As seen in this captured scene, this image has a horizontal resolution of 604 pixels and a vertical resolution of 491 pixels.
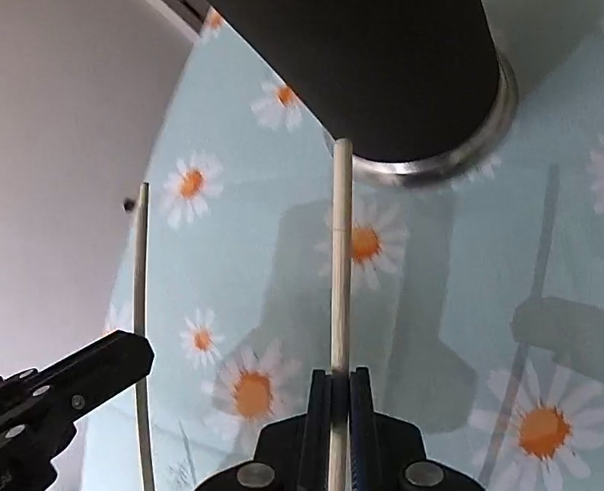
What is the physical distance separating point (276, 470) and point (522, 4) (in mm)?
300

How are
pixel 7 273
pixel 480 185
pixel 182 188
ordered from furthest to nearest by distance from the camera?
1. pixel 7 273
2. pixel 182 188
3. pixel 480 185

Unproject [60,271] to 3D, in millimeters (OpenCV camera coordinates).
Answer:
(-796, 75, 1393)

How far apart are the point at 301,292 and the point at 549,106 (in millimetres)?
175

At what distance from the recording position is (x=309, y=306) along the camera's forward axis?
25.7 cm

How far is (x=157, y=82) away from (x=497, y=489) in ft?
5.918

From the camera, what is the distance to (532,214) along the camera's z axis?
8.30 inches

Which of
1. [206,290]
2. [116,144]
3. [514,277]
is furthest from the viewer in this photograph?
[116,144]

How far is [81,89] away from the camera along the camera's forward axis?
1.393 m

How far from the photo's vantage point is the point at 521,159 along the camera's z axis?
22.2cm

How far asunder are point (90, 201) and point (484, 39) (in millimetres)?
1530

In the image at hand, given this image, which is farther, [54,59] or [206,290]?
[54,59]

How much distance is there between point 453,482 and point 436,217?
17.8cm

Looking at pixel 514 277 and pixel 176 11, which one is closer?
pixel 514 277

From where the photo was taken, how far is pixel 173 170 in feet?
1.168

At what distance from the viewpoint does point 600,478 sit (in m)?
0.155

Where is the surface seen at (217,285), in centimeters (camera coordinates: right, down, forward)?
(-5.4, 2.5, 29.5)

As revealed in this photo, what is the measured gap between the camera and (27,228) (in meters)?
1.280

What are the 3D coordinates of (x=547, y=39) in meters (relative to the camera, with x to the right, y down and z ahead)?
(0.145, -0.127, 0.234)

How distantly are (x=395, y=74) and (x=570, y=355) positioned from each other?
0.144 meters

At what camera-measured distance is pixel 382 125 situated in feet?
0.697

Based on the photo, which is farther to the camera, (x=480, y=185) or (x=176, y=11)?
(x=176, y=11)

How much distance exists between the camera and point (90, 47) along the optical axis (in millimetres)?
1394
